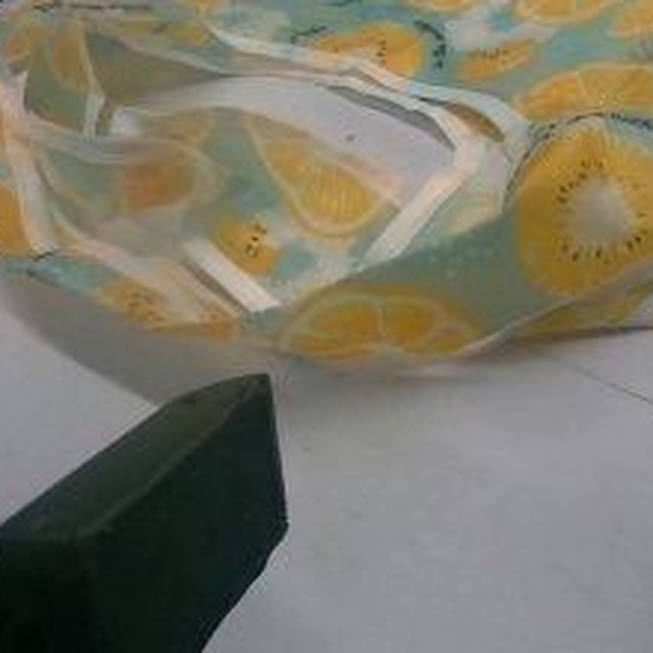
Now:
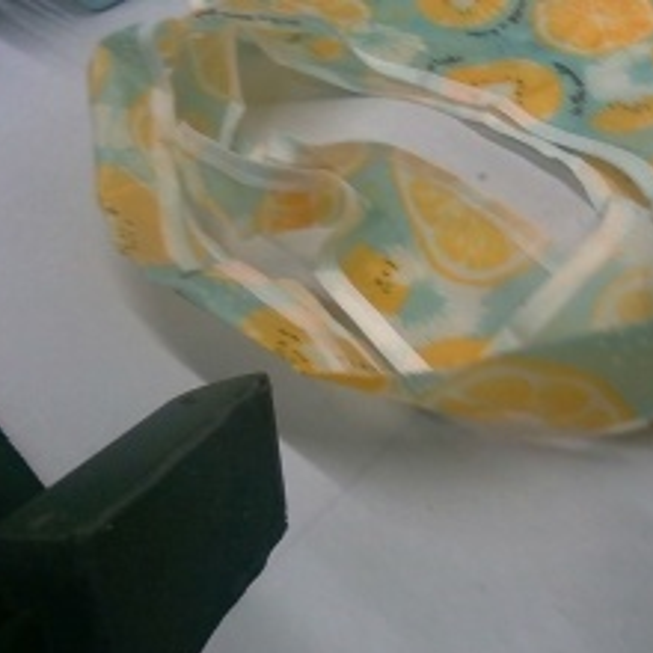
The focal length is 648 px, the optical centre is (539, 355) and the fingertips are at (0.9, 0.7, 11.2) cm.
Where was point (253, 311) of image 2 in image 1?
[107, 281]
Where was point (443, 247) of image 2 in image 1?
[309, 206]
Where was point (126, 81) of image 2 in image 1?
out of view
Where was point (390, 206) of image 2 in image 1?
[253, 173]
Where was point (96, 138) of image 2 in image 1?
out of view
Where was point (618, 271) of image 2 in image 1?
[468, 200]
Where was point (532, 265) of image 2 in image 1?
[389, 207]
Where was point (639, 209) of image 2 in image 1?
[490, 142]
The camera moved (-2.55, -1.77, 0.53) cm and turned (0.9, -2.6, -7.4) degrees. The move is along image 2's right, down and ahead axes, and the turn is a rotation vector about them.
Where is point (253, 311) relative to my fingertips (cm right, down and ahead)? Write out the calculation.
In image 1: (107, 281)
Lens distortion: small
Without the rotation = (107, 281) rotated by (-0.9, 2.6, 7.4) degrees = (161, 242)
Shift in x = 161 - 253 = -92 px
Pixels from centre = 161 - 539 = -378 px
Depth = (focal length * move right - pixels from centre * move ahead) / shift = (648 * (-2.55) - (-378) * 0.53) / (-92) = (-1652.4 - (-200.34)) / (-92) = -1452.06 / (-92) = 15.8 cm
Right of the camera = (x - centre x) * depth / focal length = (253 - 539) * 15.8 / 648 = -7.0 cm
Down from the camera = (y - centre y) * depth / focal length = (311 - 355) * 15.8 / 648 = -1.1 cm
From the fingertips = (right, down, depth) - fingertips = (-7.0, -1.1, 15.8) - (0.9, 0.7, 11.2) = (-7.9, -1.8, 4.6) cm
Between the fingers? no
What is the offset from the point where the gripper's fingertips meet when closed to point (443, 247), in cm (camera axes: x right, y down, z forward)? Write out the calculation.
In image 1: (309, 206)
Lens distortion: small
Without the rotation = (309, 206) rotated by (-0.9, 2.6, 7.4) degrees = (362, 193)
Shift in x = 362 - 443 = -81 px
Pixels from centre = 362 - 539 = -177 px
Depth = (focal length * move right - pixels from centre * move ahead) / shift = (648 * (-2.55) - (-177) * 0.53) / (-81) = (-1652.4 - (-93.81)) / (-81) = -1558.59 / (-81) = 19.2 cm
Right of the camera = (x - centre x) * depth / focal length = (443 - 539) * 19.2 / 648 = -2.8 cm
Down from the camera = (y - centre y) * depth / focal length = (247 - 355) * 19.2 / 648 = -3.2 cm
From the fingertips = (right, down, depth) - fingertips = (-2.8, -3.2, 19.2) - (0.9, 0.7, 11.2) = (-3.7, -3.9, 8.0) cm
Between the fingers? no
